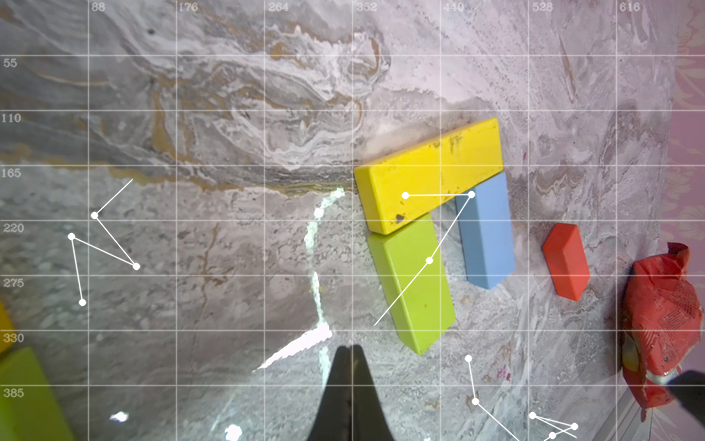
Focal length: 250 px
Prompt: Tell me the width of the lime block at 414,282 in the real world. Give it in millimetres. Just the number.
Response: 33

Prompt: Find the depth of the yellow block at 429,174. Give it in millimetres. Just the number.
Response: 115

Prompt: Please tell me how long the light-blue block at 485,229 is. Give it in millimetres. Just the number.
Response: 60

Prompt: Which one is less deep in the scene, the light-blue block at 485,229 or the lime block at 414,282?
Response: lime block

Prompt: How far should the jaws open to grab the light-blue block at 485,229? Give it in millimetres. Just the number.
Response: 31

